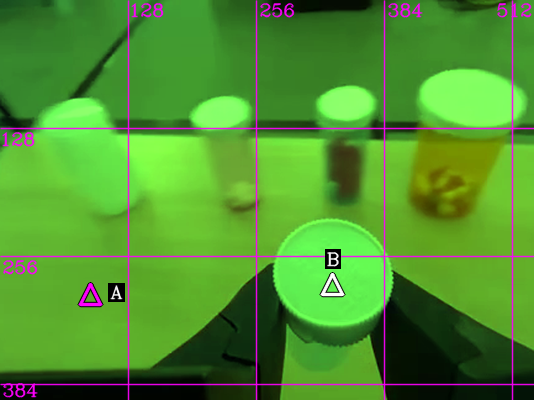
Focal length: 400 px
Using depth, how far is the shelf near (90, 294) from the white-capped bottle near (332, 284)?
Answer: Roughly 166 millimeters.
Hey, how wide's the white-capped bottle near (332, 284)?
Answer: Roughly 25 millimeters.
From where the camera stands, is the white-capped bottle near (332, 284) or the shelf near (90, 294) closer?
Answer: The white-capped bottle.
